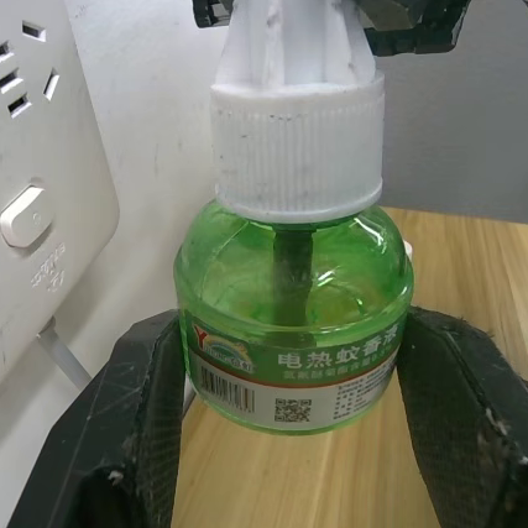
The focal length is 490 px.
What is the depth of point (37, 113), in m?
0.134
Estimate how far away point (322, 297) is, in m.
0.077
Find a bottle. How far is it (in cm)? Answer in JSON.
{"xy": [293, 272], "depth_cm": 7.7}
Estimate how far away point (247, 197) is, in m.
0.074
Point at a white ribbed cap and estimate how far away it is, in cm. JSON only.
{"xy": [299, 83], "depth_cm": 6.6}
